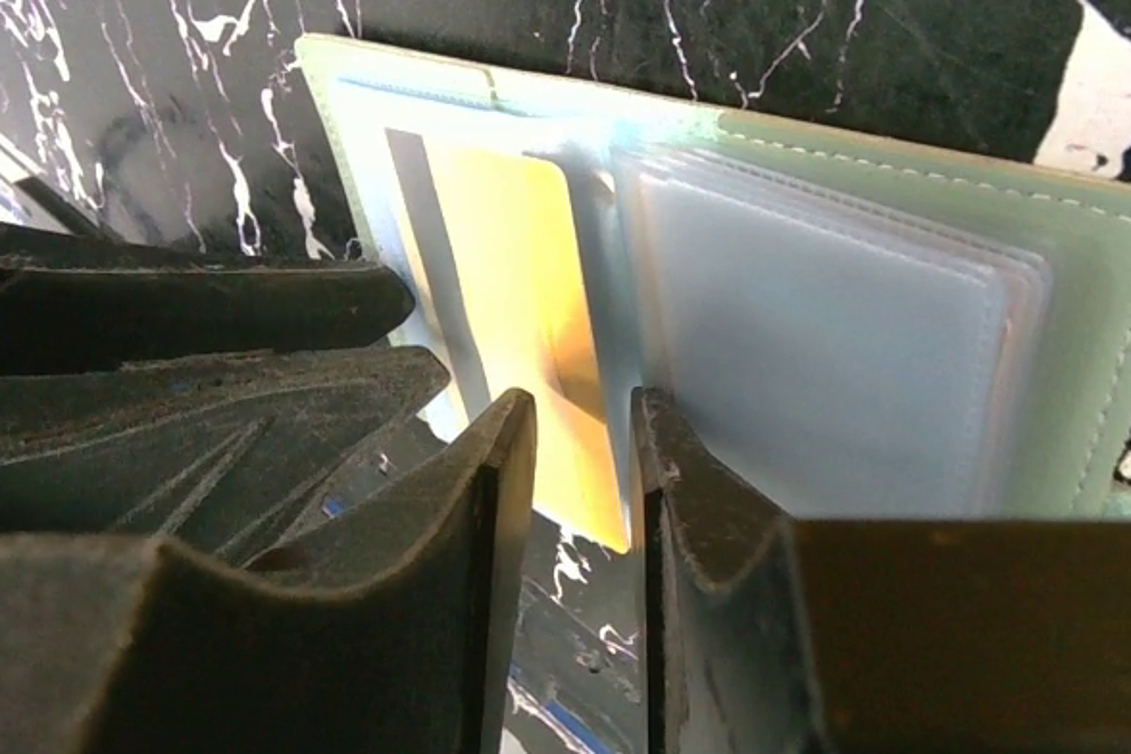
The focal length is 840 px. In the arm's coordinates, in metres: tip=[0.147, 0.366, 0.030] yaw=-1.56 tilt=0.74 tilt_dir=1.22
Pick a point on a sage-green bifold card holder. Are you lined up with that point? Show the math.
Sage-green bifold card holder: at (887, 301)
Going straight down, the gripper lands at: (618, 374)
Gap right in the picture ~ 0.045 m
Gap up in the picture ~ 0.037 m
Picture right, in the arm's axes = (cos(yaw), sin(yaw)) = (cos(-1.56), sin(-1.56)) = (0.011, -1.000)
Picture up, in the arm's axes = (-sin(yaw), cos(yaw)) = (1.000, 0.011)
Move = gap right * picture right + gap up * picture up = 0.045 * (0.011, -1.000) + 0.037 * (1.000, 0.011) = (0.037, -0.045) m
Goal = tip + move = (0.147, 0.366) + (0.037, -0.045) = (0.184, 0.321) m
Length of the move = sqrt(0.037**2 + (-0.045)**2) = 0.058 m
Lined up (within 0.02 m)? 0.058 >= 0.02, so no
